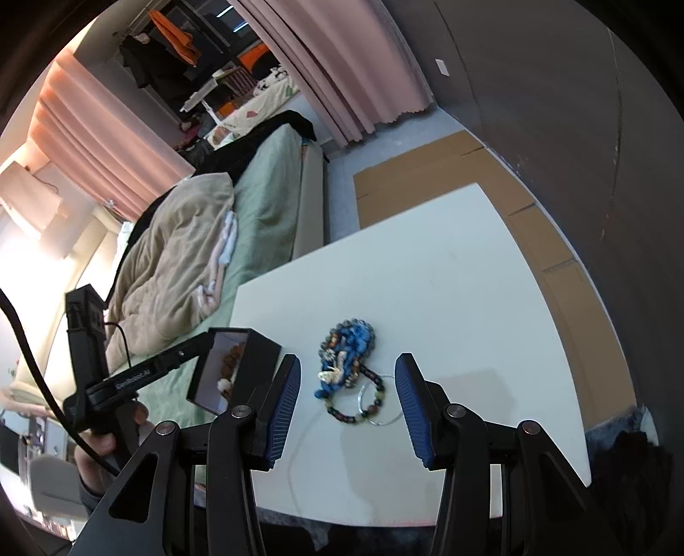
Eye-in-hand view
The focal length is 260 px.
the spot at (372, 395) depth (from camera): 9.7 in
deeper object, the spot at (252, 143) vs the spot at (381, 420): the spot at (252, 143)
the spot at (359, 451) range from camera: 8.6 in
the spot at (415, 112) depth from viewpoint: 52.3 in
